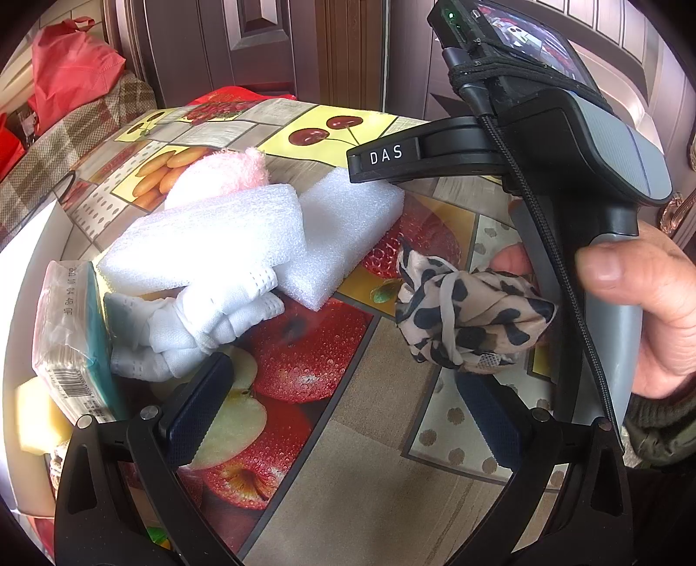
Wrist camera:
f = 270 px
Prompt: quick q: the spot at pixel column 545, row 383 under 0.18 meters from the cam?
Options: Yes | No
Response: Yes

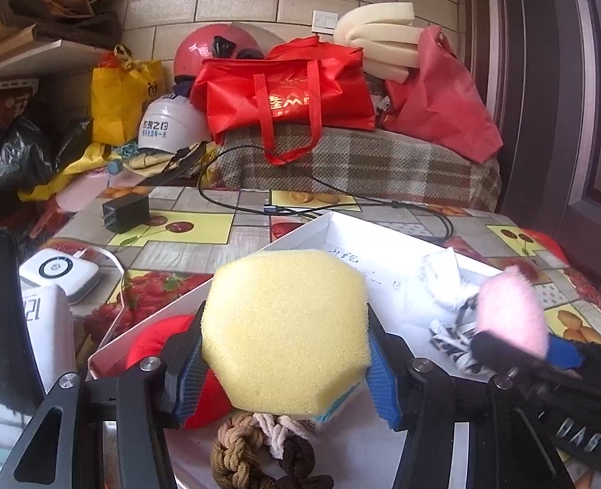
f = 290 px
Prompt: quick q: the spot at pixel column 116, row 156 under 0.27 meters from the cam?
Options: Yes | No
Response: No

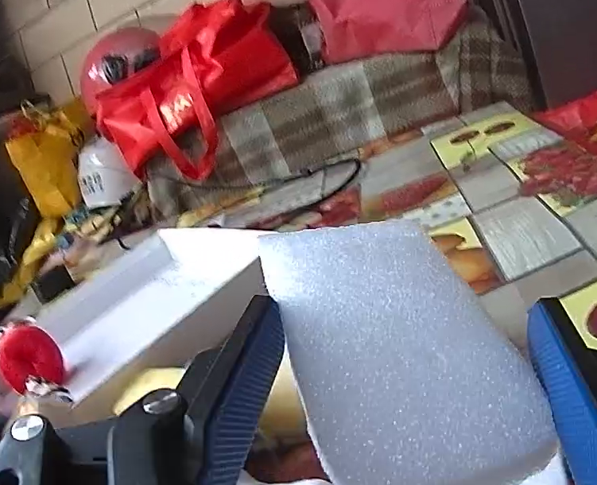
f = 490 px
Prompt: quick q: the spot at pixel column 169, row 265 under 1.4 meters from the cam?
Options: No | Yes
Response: Yes

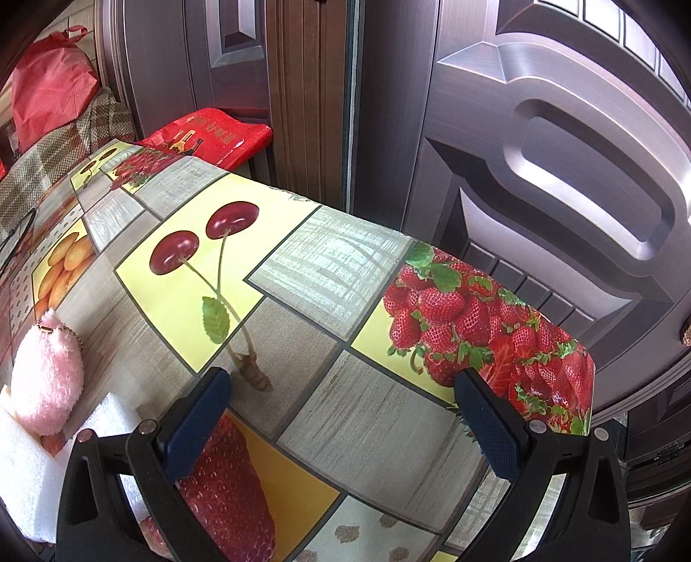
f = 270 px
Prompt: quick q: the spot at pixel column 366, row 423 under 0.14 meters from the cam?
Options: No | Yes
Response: Yes

